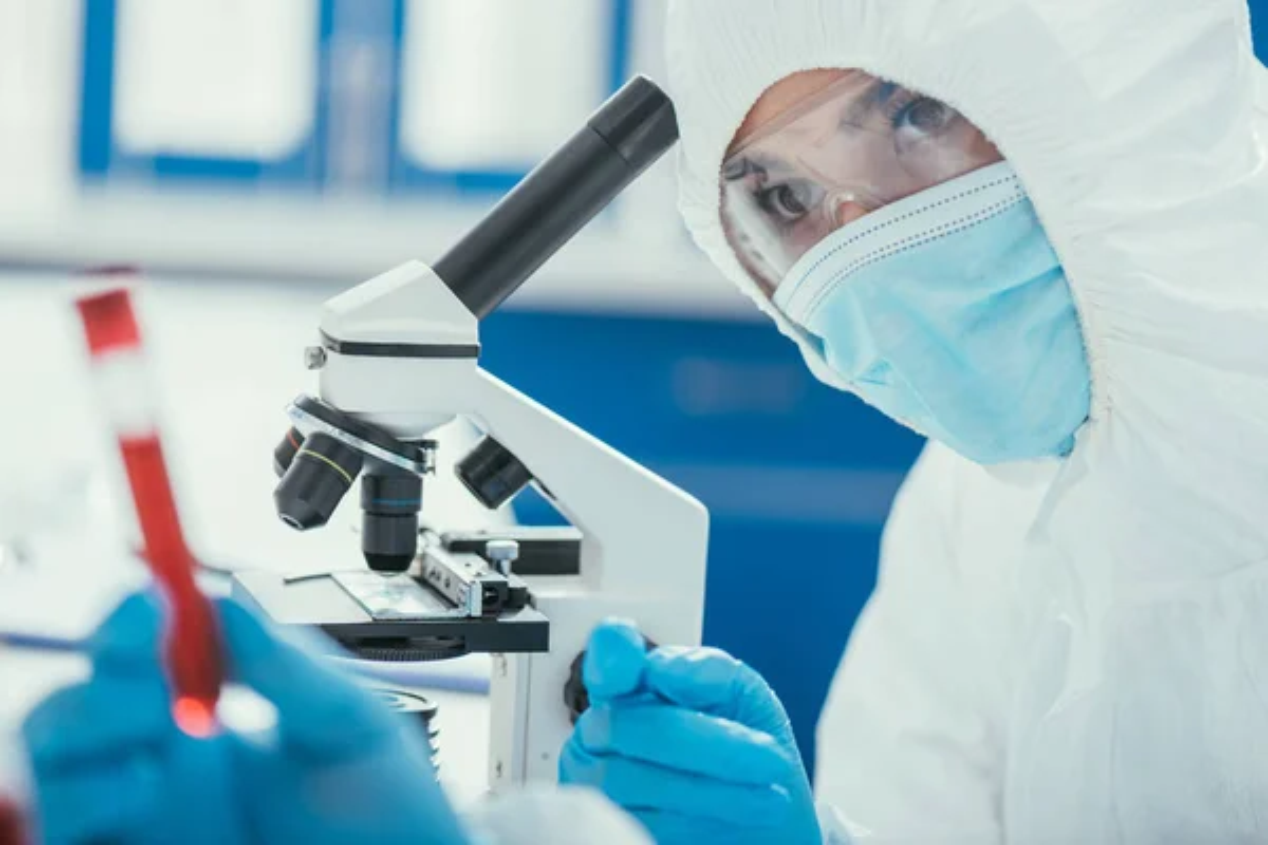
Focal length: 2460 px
**Question:** closer to camera: the test tube near (153, 503) or the objective lens near (315, 482)?
**Answer:** test tube

**Question:** Are the camera and the blue face mask near (952, 317) less than 40 centimeters apart?
**Answer:** no

**Question:** What is the depth value of the black eyepiece tube near (561, 197)? Report lengths in cm.
**Answer:** 99.5

**Question:** Looking at this photo, what's the depth of the clear goggle lens near (837, 167)? Report lengths in cm.
**Answer:** 103.4

**Question:** Need the closer of the spot at pixel (973, 607) and the spot at pixel (1095, 417) to the camera.
**Answer:** spot at pixel (1095, 417)

**Question:** Estimate the distance between the camera and the microscope. Report lengths in cm.
**Answer:** 99.9

**Question:** From this vantage point, how far off is the spot at pixel (804, 178)? Report lengths in cm.
**Answer:** 104.8

**Question:** How far away from the viewer does the spot at pixel (1089, 235) sit? Report lengths in cm.
**Answer:** 99.3

